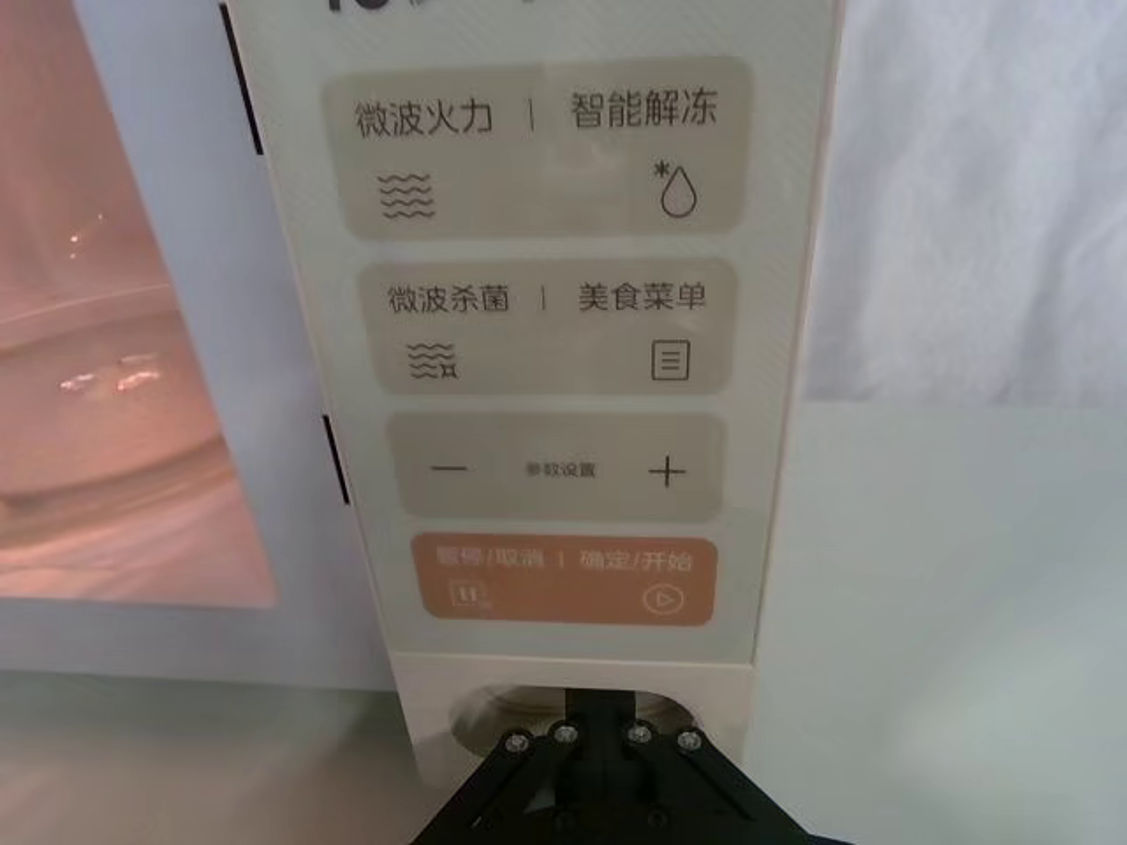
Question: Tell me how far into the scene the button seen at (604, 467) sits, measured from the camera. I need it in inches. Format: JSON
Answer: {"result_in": 4.7}

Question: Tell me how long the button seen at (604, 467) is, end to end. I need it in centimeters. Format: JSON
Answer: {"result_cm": 5.7}

